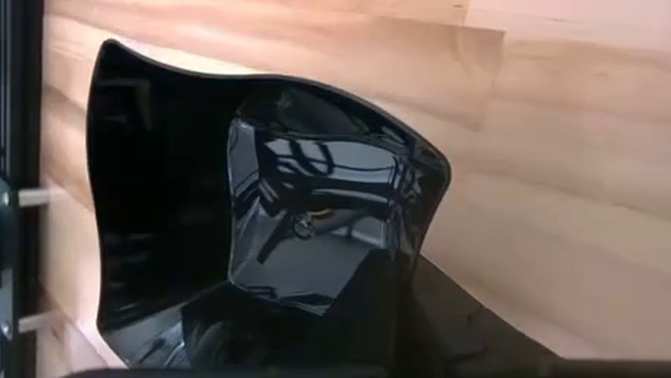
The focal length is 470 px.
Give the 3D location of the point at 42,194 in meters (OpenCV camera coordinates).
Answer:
(-0.219, 0.004, 0.354)

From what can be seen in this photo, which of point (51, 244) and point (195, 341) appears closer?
point (195, 341)

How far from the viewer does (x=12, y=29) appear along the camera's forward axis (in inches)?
13.38

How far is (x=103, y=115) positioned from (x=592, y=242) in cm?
12.1

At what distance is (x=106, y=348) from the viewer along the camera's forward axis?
0.31 m

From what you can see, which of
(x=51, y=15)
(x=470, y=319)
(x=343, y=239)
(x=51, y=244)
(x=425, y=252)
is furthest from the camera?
(x=51, y=244)

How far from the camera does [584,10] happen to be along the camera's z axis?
0.11 m

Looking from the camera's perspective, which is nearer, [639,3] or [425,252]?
[639,3]

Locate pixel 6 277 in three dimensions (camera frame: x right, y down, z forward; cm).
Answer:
(-25.4, 6.8, 36.5)

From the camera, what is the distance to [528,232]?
0.12 metres

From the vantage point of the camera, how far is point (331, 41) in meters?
0.16

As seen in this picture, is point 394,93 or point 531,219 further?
point 394,93

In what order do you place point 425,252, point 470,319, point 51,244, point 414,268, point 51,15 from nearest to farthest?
point 470,319 < point 414,268 < point 425,252 < point 51,15 < point 51,244

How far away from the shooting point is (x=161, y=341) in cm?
12.5

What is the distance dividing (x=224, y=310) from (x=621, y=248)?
0.10m

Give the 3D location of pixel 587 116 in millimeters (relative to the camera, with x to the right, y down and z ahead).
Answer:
(61, -17, 110)

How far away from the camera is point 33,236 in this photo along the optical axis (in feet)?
1.21

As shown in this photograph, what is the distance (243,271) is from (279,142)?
37mm

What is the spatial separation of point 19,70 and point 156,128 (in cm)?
30.5

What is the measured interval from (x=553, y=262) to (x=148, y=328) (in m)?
0.11

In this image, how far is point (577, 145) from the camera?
112 millimetres

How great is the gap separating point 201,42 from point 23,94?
21.9 cm

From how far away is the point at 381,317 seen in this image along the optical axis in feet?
0.23
